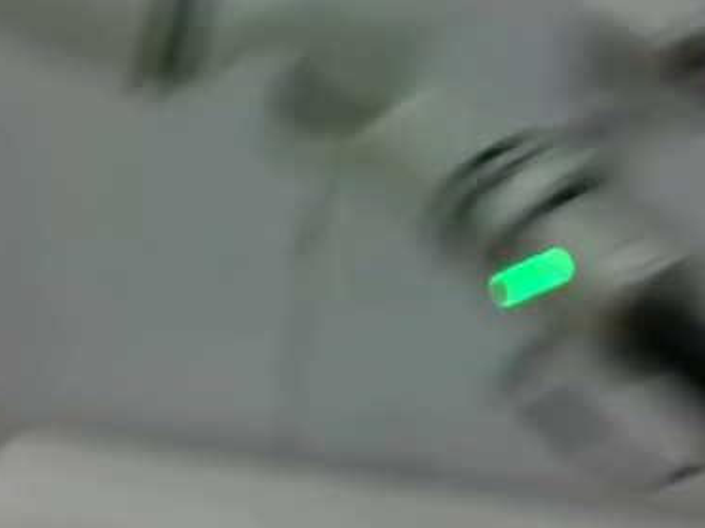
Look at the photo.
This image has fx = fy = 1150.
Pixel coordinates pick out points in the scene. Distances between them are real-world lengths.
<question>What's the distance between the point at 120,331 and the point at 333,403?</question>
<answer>15.5 cm</answer>
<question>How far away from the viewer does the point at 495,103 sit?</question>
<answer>75.7 cm</answer>
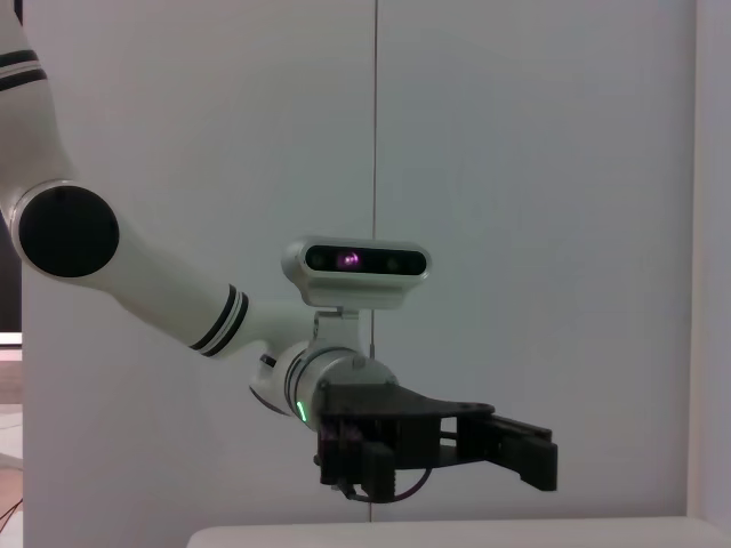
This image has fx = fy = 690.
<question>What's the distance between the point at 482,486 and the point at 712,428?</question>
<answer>25.5 cm</answer>
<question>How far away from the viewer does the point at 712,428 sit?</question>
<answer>75.4 cm</answer>
